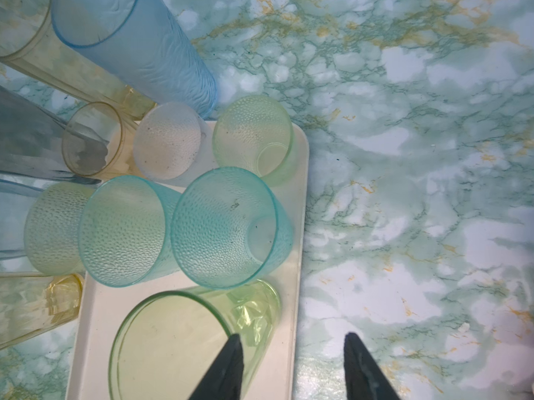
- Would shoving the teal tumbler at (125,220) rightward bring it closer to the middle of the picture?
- yes
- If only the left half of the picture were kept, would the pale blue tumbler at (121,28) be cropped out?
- no
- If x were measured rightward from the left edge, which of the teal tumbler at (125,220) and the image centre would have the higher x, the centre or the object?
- the centre
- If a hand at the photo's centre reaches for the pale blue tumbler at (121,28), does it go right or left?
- left
